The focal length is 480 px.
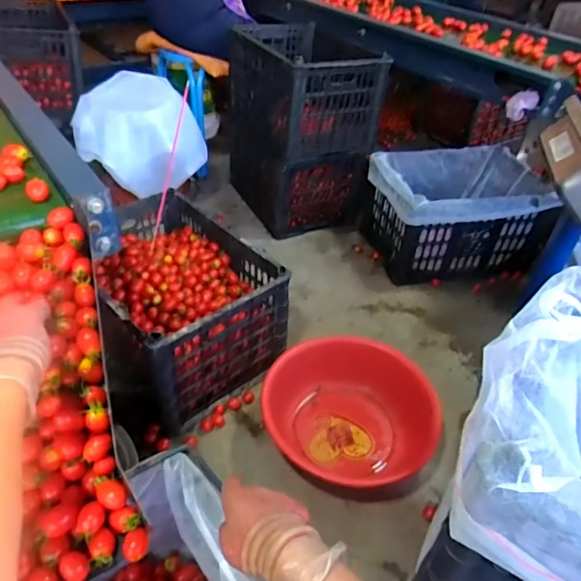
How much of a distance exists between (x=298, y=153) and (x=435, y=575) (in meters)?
1.16

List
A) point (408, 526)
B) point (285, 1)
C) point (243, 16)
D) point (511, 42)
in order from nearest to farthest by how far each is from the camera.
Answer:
point (408, 526) < point (511, 42) < point (243, 16) < point (285, 1)

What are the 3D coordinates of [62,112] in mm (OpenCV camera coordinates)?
(-798, -623, 1668)

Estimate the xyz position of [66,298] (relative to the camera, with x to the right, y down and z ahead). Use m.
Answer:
(-0.273, 0.009, 0.581)

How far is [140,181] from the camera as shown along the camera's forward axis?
1520mm

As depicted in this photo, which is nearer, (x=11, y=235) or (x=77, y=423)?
(x=77, y=423)

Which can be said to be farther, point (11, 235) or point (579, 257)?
point (579, 257)

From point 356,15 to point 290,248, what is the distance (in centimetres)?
80.9

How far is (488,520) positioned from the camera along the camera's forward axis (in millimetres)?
404

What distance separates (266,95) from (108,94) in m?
0.50

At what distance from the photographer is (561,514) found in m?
0.36

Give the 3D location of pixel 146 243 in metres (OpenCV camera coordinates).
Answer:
(-0.355, -0.114, 1.170)

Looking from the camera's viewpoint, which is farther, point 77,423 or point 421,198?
point 421,198

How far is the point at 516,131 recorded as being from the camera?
220.4 cm

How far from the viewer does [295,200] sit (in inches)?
61.02

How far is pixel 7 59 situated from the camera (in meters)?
1.49

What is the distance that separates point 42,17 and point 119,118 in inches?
30.09

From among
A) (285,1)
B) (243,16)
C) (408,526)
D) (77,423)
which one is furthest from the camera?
(285,1)

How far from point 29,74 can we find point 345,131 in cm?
103.5

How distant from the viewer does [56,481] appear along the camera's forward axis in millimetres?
503

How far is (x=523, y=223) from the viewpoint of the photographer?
1406 mm

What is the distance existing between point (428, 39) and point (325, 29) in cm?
38.6

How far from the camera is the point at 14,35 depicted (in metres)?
1.46
